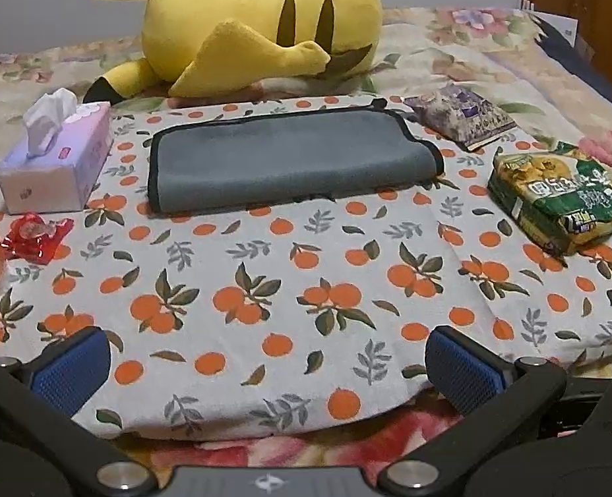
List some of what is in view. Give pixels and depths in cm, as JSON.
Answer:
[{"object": "red wrapper", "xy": [36, 236], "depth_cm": 40.9}, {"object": "green snack bag", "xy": [564, 196], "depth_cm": 42.9}, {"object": "orange-print cloth", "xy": [267, 289], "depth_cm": 39.0}, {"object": "yellow plush toy", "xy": [254, 15], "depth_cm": 67.5}, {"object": "purple packet", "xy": [461, 117], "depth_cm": 58.8}, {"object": "tissue box", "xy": [56, 157], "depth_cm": 43.7}]

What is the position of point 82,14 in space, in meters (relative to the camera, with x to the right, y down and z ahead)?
(-0.821, -0.864, 1.533)

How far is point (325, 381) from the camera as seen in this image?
32.0 cm

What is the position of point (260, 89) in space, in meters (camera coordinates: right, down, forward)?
(-0.069, -0.250, 0.742)

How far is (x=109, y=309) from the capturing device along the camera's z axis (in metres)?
0.364

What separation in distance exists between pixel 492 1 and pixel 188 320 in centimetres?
203.8

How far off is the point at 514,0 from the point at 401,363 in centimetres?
207.1

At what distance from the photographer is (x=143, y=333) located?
13.68 inches

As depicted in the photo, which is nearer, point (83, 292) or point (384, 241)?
point (83, 292)

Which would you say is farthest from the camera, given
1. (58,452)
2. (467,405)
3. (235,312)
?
(235,312)

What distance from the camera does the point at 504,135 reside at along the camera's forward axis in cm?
61.1

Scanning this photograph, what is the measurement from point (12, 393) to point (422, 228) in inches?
16.31

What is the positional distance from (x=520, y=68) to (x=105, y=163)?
31.25 inches

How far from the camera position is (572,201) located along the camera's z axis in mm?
426

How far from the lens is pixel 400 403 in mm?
311

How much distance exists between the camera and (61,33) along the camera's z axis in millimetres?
1556

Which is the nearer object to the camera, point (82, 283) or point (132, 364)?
point (132, 364)

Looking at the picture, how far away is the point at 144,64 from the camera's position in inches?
29.45
